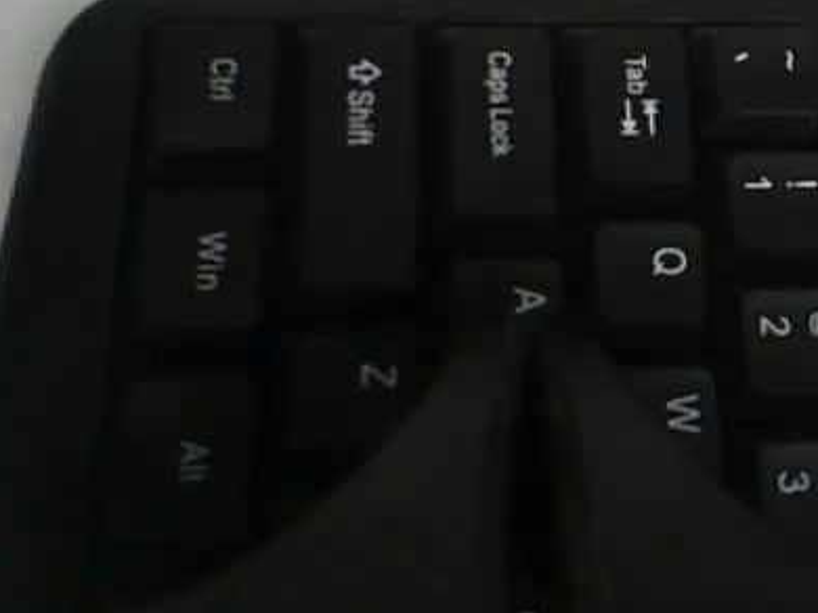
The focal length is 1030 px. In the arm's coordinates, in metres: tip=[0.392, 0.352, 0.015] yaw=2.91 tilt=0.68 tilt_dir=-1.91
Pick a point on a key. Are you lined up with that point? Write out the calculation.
Key: pixel (521, 292)
Spot straight below the gripper: (504, 453)
Error right in the picture ≈ 0.000 m
Error up in the picture ≈ 0.018 m
Picture right, in the arm's axes = (cos(yaw), sin(yaw)) = (cos(2.91), sin(2.91)) = (-0.973, 0.230)
Picture up, in the arm's axes = (-sin(yaw), cos(yaw)) = (-0.230, -0.973)
Move = error right × picture right + error up × picture up = 0.000 × (-0.973, 0.230) + 0.018 × (-0.230, -0.973) = (-0.004, -0.018) m
New position = tip + move = (0.392, 0.352) + (-0.004, -0.018) = (0.388, 0.334) m
Distance to move = √((-0.004)² + (-0.018)²) = 0.018 m
Lined up (within 0.02 m)? 0.018 < 0.02, so yes
